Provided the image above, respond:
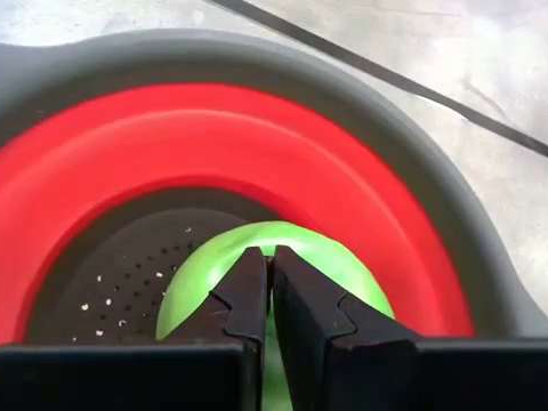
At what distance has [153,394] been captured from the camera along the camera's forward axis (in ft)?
0.12

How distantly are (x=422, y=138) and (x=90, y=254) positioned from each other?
141 mm

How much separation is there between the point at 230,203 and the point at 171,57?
0.08m

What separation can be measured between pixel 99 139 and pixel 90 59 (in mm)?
29

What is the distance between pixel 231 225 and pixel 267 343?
0.08 meters

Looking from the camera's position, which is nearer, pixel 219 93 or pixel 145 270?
pixel 219 93

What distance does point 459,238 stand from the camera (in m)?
0.14

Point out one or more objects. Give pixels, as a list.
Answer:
- green fruit (208,274)

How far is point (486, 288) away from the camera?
0.14m

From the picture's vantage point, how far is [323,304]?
0.07 m

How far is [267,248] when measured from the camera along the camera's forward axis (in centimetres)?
11.5

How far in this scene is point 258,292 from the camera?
2.99 inches

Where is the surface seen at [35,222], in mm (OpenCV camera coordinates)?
(-83, 6, 122)

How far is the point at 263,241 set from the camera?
11.6cm

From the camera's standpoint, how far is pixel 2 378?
3.3cm

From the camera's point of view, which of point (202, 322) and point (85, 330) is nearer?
point (202, 322)

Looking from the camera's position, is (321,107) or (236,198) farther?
(236,198)

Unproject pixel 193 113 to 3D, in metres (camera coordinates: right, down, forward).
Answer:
(-0.030, -0.035, 0.138)
